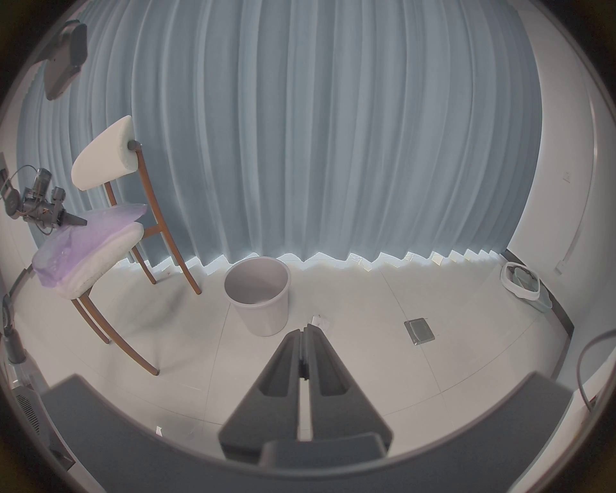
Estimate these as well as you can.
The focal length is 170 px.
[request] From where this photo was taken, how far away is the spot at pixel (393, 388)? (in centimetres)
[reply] 38.5 centimetres
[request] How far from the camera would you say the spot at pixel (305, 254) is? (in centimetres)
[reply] 84.3 centimetres
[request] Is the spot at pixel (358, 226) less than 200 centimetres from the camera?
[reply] Yep
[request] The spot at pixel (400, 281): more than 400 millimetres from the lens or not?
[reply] Yep
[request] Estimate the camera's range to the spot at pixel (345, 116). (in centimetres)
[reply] 52.7 centimetres
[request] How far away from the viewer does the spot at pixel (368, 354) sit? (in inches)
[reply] 19.2 inches
